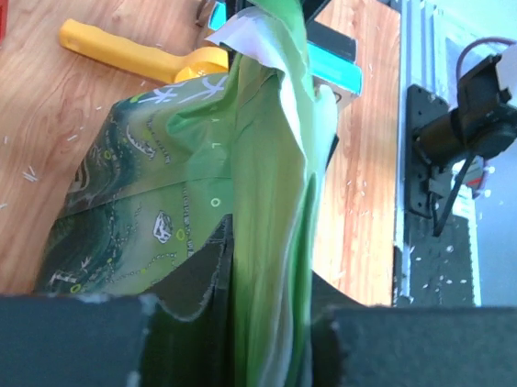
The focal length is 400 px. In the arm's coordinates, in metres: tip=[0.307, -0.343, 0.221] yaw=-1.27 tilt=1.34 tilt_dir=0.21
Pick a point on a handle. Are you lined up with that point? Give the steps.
Handle: at (106, 48)
Spot straight below the gripper: (154, 295)
Error right in the image ≈ -0.070 m
Error up in the image ≈ 0.212 m
Image right, in the arm's axes = (cos(yaw), sin(yaw)) = (cos(-1.27), sin(-1.27)) = (0.296, -0.955)
Image up, in the arm's axes = (-sin(yaw), cos(yaw)) = (0.955, 0.296)
Move = error right · image right + error up · image up = -0.070 · (0.296, -0.955) + 0.212 · (0.955, 0.296) = (0.182, 0.130) m
Goal = tip + move = (0.307, -0.343) + (0.182, 0.130) = (0.489, -0.213) m
Distance to move = √(0.182² + 0.130²) = 0.224 m
Lined up (within 0.02 m)? 0.224 ≥ 0.02, so no
